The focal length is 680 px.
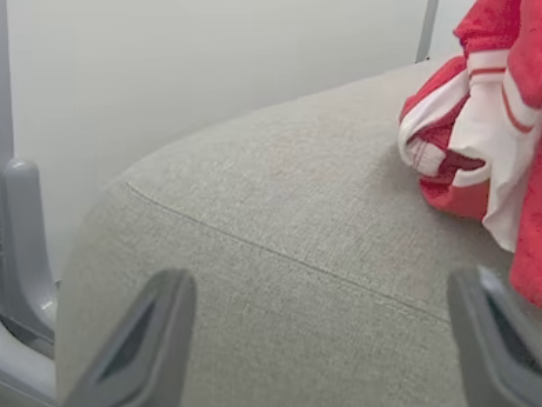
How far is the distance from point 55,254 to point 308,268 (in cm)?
49.9

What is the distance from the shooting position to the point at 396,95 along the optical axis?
587 millimetres

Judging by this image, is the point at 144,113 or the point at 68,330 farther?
the point at 144,113

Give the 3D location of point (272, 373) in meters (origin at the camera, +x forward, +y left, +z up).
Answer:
(0.360, -0.002, -0.091)

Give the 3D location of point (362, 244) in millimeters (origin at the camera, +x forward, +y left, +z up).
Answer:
(363, -50, -22)

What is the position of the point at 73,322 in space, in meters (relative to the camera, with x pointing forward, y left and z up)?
(0.462, 0.131, -0.080)

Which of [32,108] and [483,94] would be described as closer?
[483,94]

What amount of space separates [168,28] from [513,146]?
587 millimetres

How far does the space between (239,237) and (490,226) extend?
0.461 feet

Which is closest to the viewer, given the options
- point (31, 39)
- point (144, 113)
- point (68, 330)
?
point (68, 330)

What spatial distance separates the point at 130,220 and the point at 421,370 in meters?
0.209

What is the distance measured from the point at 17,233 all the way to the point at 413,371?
0.518 metres

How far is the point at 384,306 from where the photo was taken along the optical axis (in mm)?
335

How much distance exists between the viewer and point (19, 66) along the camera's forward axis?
66.8 cm

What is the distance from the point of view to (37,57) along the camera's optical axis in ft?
2.239

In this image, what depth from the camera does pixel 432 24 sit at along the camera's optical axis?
4.969 ft

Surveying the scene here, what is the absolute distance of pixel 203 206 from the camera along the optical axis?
0.413 m

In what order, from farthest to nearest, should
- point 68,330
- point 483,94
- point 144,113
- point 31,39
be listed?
point 144,113, point 31,39, point 68,330, point 483,94

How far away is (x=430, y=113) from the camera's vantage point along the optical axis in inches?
14.05

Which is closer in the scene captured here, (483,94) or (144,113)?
(483,94)

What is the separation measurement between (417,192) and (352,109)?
0.164 m

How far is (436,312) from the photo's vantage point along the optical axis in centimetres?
32.3

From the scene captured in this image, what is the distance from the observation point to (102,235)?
1.458 feet
